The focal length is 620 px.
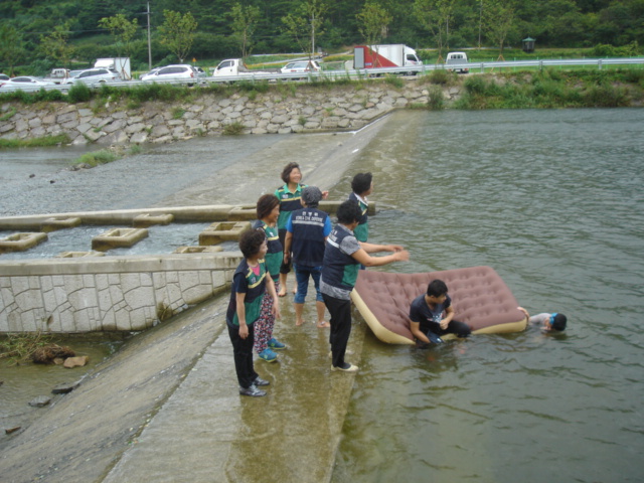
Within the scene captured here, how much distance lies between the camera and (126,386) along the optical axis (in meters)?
6.73

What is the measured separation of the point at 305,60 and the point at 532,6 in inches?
928

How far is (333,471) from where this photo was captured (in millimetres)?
4539

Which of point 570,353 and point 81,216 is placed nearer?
point 570,353

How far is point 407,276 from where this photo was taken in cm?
779

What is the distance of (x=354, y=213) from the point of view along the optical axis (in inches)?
217

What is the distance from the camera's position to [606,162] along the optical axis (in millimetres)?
16266

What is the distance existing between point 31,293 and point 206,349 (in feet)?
14.7

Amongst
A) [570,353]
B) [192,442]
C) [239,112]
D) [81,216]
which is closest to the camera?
[192,442]

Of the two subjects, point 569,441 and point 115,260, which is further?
point 115,260

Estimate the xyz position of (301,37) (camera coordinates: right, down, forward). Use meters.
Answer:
(-2.30, -22.68, 69.31)

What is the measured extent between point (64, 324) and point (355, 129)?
2058 centimetres

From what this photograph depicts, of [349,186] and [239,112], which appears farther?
[239,112]

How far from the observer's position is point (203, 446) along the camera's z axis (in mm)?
4773

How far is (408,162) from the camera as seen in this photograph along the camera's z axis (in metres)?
17.5

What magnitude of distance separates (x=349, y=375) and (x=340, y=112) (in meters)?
25.9

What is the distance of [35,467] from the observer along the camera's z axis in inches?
217

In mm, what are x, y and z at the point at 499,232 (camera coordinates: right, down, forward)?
(3108, -150, 10898)

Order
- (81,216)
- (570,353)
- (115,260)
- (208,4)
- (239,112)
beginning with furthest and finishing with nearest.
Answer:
(208,4)
(239,112)
(81,216)
(115,260)
(570,353)

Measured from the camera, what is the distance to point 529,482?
14.8ft

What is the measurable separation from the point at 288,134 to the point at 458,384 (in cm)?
2498

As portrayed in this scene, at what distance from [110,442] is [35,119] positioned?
32613 mm

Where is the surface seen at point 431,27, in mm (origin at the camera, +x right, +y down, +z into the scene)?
(9610, -18821, 54812)
